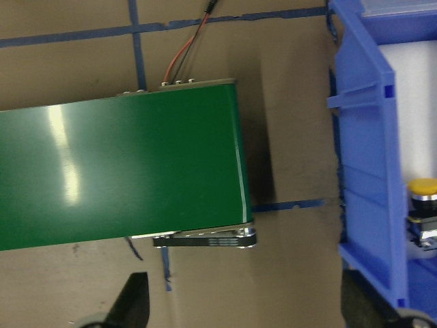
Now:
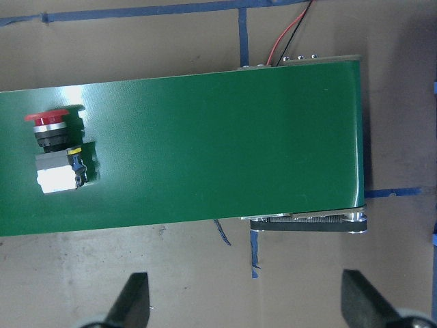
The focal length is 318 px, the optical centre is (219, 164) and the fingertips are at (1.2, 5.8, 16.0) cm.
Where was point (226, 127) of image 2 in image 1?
[107, 152]
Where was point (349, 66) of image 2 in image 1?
[225, 89]
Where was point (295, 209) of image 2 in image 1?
[180, 227]
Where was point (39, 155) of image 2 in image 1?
out of view
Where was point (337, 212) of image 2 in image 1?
[225, 228]
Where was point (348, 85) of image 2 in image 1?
[223, 107]
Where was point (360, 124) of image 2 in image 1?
[242, 145]
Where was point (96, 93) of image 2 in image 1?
out of view
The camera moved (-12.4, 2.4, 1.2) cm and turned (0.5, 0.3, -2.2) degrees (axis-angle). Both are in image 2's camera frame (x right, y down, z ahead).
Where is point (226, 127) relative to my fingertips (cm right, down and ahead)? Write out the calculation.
In image 1: (107, 152)
Lens distortion: small
With the camera's turn undone = (107, 152) rotated by (-0.5, -0.3, 2.2) degrees = (106, 150)
Parallax in x = 106 - 226 = -120 px
Pixels from centre = 106 - 219 = -113 px
Depth = (focal length * move right - pixels from centre * move ahead) / parallax = (318 * (-12.4) - (-113) * 1.2) / (-120) = (-3943.2 - (-135.6)) / (-120) = -3807.6 / (-120) = 31.7 cm
Right of the camera = (x - centre x) * depth / focal length = (226 - 219) * 31.7 / 318 = 0.7 cm
Down from the camera = (y - centre y) * depth / focal length = (127 - 164) * 31.7 / 318 = -3.7 cm
From the fingertips = (right, down, depth) - fingertips = (0.7, -3.7, 31.7) - (1.2, 5.8, 16.0) = (-0.5, -9.5, 15.7) cm
Would the fingertips close on that exact spot? no
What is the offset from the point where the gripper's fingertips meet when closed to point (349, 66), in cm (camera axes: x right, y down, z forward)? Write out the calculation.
In image 1: (225, 89)
Lens distortion: small
With the camera's turn undone = (225, 89) rotated by (-0.5, -0.3, 2.2) degrees = (226, 92)
Parallax in x = 226 - 349 = -123 px
Pixels from centre = 226 - 219 = 7 px
Depth = (focal length * move right - pixels from centre * move ahead) / parallax = (318 * (-12.4) - 7 * 1.2) / (-123) = (-3943.2 - 8.4) / (-123) = -3951.6 / (-123) = 32.1 cm
Right of the camera = (x - centre x) * depth / focal length = (349 - 219) * 32.1 / 318 = 13.1 cm
Down from the camera = (y - centre y) * depth / focal length = (66 - 164) * 32.1 / 318 = -9.9 cm
From the fingertips = (right, down, depth) - fingertips = (13.1, -9.9, 32.1) - (1.2, 5.8, 16.0) = (11.9, -15.7, 16.1) cm
Would the fingertips close on that exact spot? no
